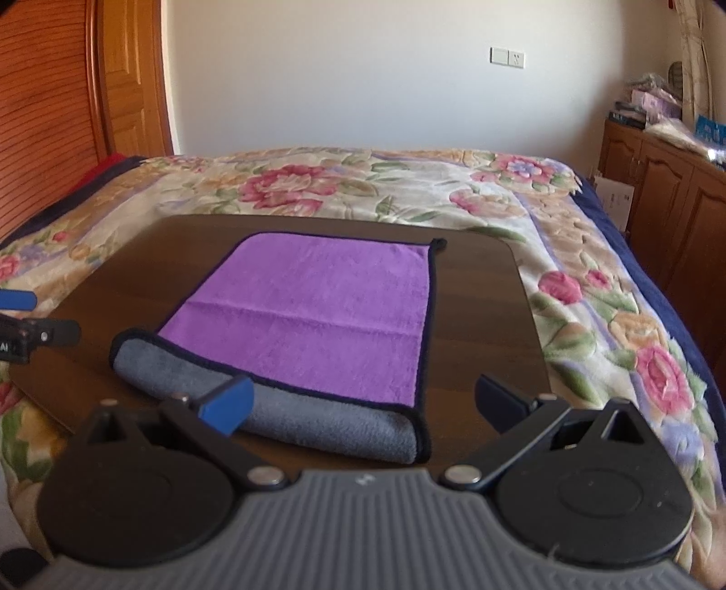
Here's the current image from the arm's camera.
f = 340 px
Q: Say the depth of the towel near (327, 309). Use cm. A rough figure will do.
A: 36 cm
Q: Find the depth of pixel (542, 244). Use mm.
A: 522 mm
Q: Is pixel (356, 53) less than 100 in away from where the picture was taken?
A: yes
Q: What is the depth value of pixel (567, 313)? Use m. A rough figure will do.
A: 0.36 m
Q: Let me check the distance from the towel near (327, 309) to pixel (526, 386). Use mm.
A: 220 mm
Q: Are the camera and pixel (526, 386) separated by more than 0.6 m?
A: no
